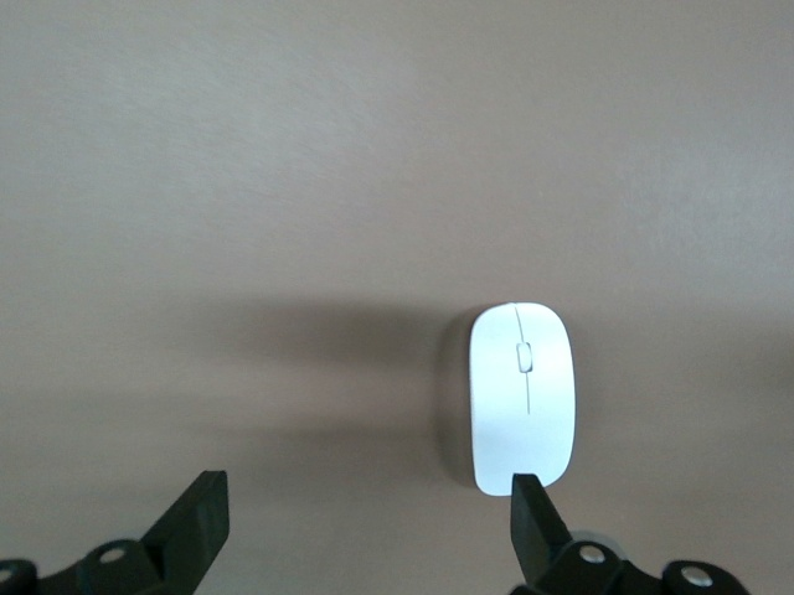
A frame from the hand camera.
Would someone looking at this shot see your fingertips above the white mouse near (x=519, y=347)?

No.

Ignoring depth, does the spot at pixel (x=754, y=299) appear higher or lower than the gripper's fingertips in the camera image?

Higher.

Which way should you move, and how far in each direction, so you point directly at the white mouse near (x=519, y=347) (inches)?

2.9in to the right and 1.2in up.

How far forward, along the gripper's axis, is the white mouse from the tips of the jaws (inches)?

Roughly 3.7in.

